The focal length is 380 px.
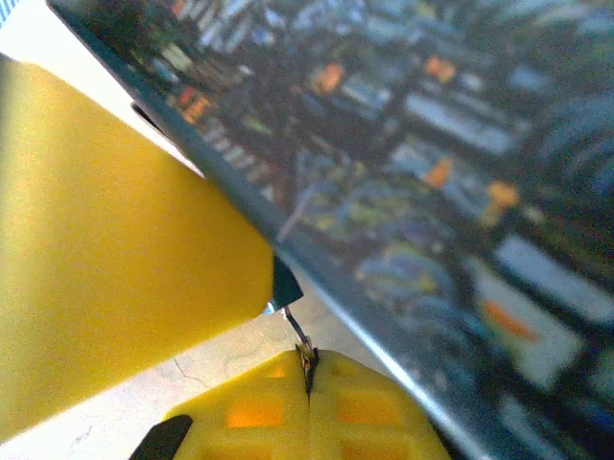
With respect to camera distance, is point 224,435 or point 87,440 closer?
point 224,435

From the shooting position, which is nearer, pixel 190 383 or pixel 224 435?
pixel 224 435

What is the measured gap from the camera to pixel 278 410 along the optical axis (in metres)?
0.07

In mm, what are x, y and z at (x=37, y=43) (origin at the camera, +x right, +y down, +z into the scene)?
(-266, -189, 375)

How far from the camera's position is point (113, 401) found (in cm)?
13.9

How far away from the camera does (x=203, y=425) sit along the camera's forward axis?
62 millimetres

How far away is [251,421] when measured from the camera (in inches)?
2.88

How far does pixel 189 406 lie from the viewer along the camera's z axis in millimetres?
67

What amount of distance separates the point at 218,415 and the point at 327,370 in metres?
0.03

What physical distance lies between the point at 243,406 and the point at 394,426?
0.03 meters

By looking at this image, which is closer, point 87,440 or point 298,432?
point 298,432

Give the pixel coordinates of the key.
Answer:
(298, 332)

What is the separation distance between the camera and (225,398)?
7.0cm

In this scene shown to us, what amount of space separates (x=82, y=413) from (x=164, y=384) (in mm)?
44

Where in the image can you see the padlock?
[285,285]

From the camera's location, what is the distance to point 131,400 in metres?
0.14

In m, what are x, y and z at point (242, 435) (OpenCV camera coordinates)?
(-0.010, 0.032, 0.059)

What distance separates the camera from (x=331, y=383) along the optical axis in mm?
74
